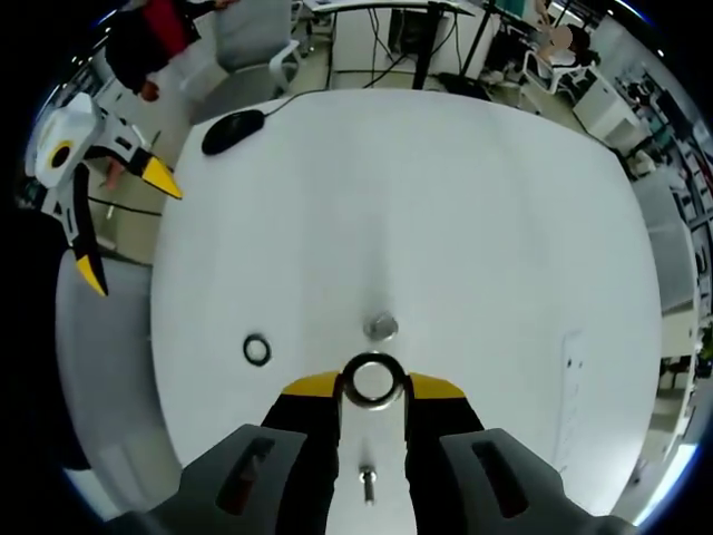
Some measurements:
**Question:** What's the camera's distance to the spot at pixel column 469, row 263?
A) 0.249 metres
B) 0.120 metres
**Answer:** A)

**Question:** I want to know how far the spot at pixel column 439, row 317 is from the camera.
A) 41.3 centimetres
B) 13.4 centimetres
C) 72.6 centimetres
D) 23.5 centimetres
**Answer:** D)

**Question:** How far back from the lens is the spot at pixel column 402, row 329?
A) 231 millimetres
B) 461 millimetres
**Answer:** A)

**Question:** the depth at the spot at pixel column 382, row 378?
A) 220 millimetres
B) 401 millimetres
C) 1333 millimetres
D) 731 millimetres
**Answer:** A)

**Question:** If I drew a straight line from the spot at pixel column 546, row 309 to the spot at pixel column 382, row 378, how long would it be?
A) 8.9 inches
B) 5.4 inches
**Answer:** A)

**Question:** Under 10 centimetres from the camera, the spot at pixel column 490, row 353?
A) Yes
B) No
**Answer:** B)

